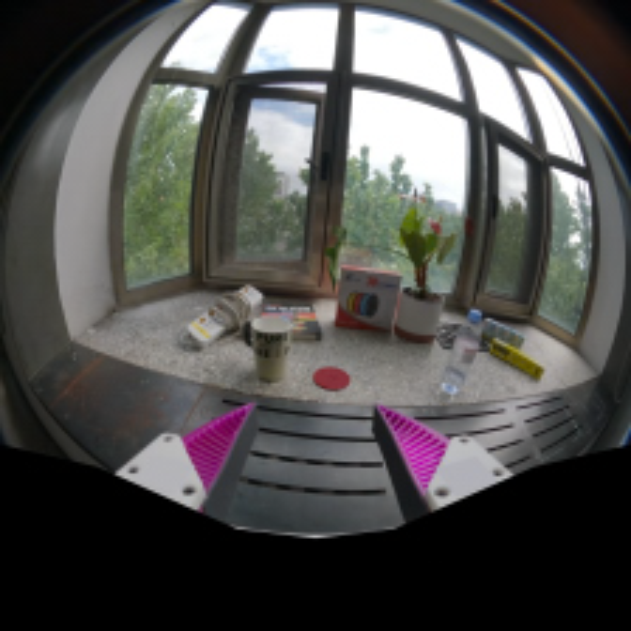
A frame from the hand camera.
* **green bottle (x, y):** Not found
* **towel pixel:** Towel not found
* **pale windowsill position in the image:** [170, 361]
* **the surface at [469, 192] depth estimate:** 94.0cm
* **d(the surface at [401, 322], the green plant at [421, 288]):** 13.7cm
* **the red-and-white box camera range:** 82.6cm
